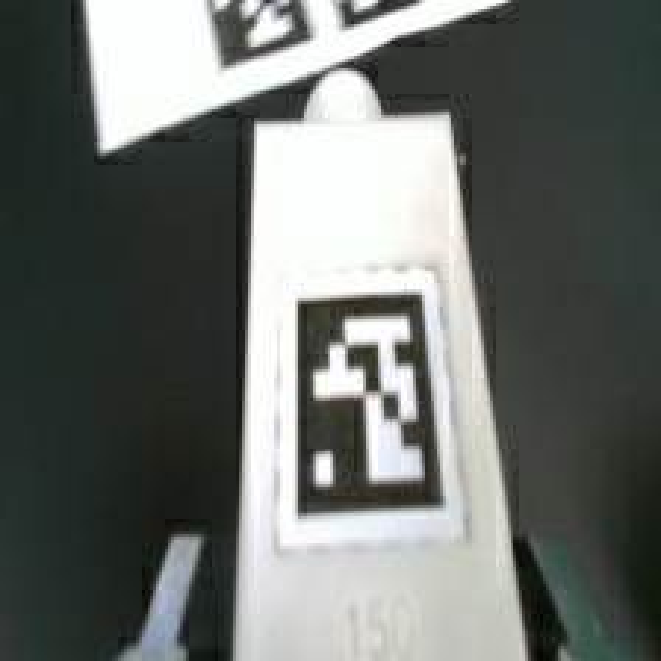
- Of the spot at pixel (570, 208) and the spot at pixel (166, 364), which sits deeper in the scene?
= spot at pixel (570, 208)
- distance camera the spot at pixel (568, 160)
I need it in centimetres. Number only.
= 22.4
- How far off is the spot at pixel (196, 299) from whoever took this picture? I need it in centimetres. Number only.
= 18.1
